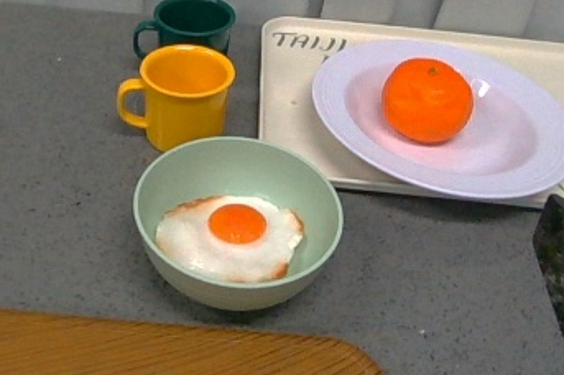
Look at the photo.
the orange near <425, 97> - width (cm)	7.5
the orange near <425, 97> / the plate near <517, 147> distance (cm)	10.8
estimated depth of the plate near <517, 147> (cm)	57.6
